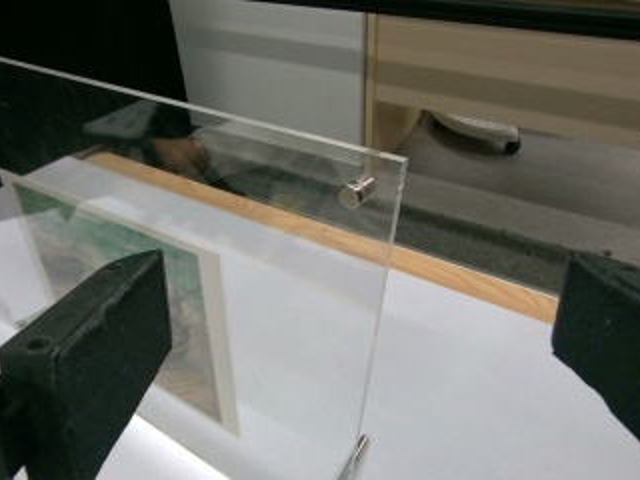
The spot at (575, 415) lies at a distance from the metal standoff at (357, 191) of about 0.274 m.
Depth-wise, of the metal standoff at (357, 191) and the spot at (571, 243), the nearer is the metal standoff at (357, 191).
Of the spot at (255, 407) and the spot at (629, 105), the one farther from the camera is the spot at (629, 105).
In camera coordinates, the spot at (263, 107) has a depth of 1.592 m.
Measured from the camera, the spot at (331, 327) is 0.182 m away.
